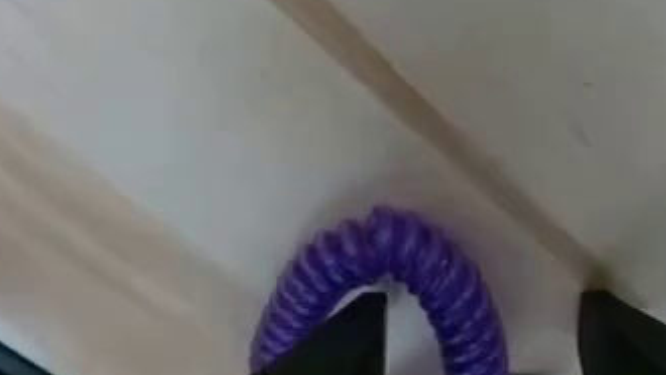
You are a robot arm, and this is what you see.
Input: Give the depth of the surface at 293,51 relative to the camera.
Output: About 0.08 m.
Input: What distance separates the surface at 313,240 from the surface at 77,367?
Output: About 0.05 m.
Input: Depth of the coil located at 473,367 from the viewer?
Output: About 0.10 m.
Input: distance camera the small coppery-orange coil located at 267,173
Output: There isn't a small coppery-orange coil in this view.
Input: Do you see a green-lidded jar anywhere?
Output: No.
